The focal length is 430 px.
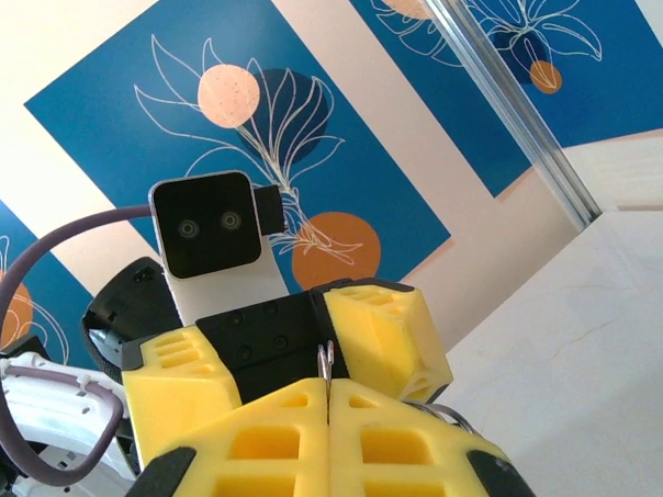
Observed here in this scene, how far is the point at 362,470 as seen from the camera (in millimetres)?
59

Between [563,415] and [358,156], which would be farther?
[358,156]

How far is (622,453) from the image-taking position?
1.323ft

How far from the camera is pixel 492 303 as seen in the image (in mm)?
817

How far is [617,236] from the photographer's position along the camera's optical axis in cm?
68.6

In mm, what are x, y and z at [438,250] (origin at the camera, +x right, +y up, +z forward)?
(196, -4, 792)

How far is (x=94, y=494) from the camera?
1.317ft

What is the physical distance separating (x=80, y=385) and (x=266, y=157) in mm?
482

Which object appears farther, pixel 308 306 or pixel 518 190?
pixel 518 190

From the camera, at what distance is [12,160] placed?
65.9cm

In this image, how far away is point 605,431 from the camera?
0.432 metres

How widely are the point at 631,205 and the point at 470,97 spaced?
331 millimetres

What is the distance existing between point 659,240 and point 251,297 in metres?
0.648

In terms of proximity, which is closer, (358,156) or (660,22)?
(660,22)

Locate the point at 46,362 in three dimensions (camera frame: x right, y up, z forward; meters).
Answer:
(-0.258, -0.104, 0.384)

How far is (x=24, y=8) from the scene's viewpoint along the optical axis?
0.647 meters

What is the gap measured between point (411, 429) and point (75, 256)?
29.57 inches

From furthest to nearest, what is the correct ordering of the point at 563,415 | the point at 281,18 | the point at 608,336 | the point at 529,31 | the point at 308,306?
1. the point at 281,18
2. the point at 529,31
3. the point at 608,336
4. the point at 563,415
5. the point at 308,306

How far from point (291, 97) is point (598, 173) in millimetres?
546

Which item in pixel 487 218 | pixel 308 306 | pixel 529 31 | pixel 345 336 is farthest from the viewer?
pixel 487 218

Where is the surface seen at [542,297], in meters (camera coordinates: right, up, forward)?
(0.333, -0.078, 0.681)

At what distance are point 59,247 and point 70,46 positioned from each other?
1.040 feet

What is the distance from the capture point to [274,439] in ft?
0.237
